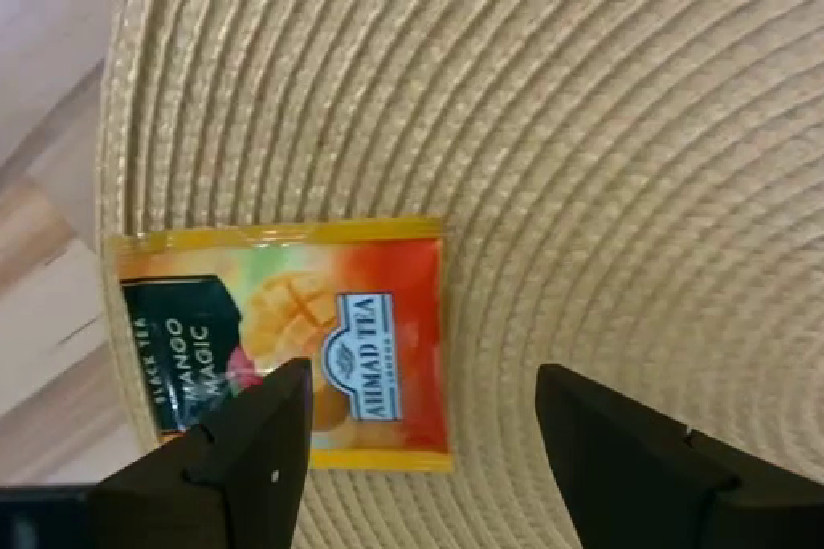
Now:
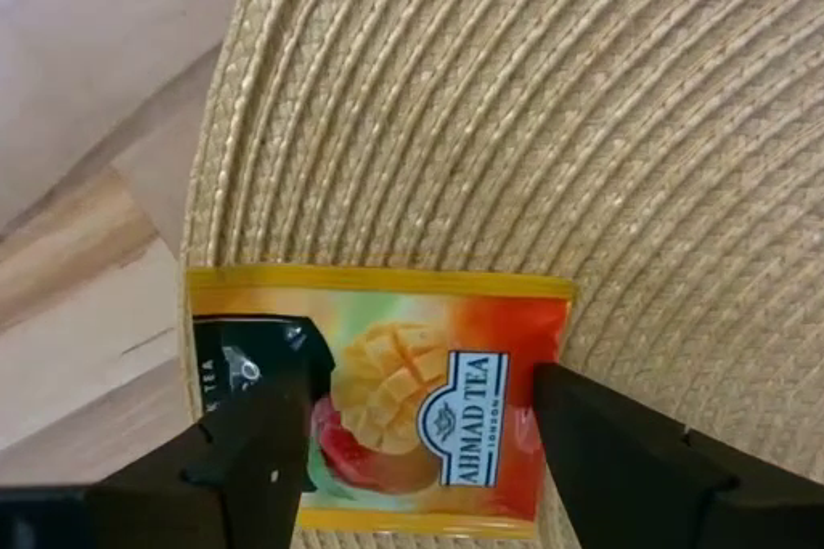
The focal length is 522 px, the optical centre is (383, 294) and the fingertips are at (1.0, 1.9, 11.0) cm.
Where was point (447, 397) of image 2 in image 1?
[342, 337]
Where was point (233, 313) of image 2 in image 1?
[152, 276]
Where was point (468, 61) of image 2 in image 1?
[320, 43]
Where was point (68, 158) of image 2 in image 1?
out of view
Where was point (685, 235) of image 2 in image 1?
[529, 186]
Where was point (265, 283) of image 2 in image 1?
[174, 247]
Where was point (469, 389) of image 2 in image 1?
[361, 328]
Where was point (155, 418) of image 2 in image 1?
[95, 400]
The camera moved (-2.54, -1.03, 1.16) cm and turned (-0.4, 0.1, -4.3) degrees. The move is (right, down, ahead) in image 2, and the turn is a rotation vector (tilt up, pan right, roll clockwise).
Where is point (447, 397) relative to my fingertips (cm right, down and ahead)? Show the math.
Match in image 1: (342, 337)
Lens distortion: small
With the camera's turn undone = (342, 337) rotated by (0.4, -0.1, 4.3) degrees = (338, 330)
Parallax in x = 338 - 447 = -109 px
Pixels from centre = 338 - 383 = -45 px
Depth = (focal length * move right - pixels from centre * move ahead) / parallax = (522 * (-2.54) - (-45) * 1.16) / (-109) = (-1325.88 - (-52.2)) / (-109) = -1273.68 / (-109) = 11.7 cm
Right of the camera = (x - centre x) * depth / focal length = (447 - 383) * 11.7 / 522 = 1.4 cm
Down from the camera = (y - centre y) * depth / focal length = (397 - 294) * 11.7 / 522 = 2.3 cm
Offset = (right, down, depth) - fingertips = (1.4, 2.3, 11.7) - (1.0, 1.9, 11.0) = (0.4, 0.4, 0.7) cm
Would the fingertips close on that exact spot? maybe
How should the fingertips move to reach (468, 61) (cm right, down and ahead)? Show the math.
Match in image 1: (320, 43)
Lens distortion: small
With the camera's turn undone = (320, 43) rotated by (0.4, -0.1, 4.3) degrees = (338, 34)
Parallax in x = 338 - 468 = -130 px
Pixels from centre = 338 - 383 = -45 px
Depth = (focal length * move right - pixels from centre * move ahead) / parallax = (522 * (-2.54) - (-45) * 1.16) / (-130) = (-1325.88 - (-52.2)) / (-130) = -1273.68 / (-130) = 9.8 cm
Right of the camera = (x - centre x) * depth / focal length = (468 - 383) * 9.8 / 522 = 1.6 cm
Down from the camera = (y - centre y) * depth / focal length = (61 - 294) * 9.8 / 522 = -4.4 cm
Offset = (right, down, depth) - fingertips = (1.6, -4.4, 9.8) - (1.0, 1.9, 11.0) = (0.6, -6.3, -1.2) cm
Would the fingertips close on that exact spot? no
